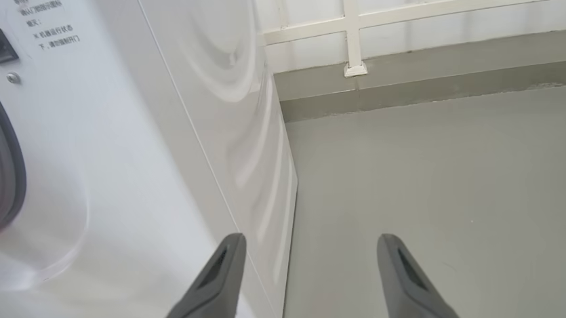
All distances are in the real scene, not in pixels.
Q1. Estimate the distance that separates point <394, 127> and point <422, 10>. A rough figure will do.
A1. 35 cm

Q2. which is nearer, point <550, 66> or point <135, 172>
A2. point <135, 172>

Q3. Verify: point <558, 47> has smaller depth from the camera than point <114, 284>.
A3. no

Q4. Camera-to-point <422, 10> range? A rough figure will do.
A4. 95 cm

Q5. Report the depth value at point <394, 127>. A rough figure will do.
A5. 91 cm

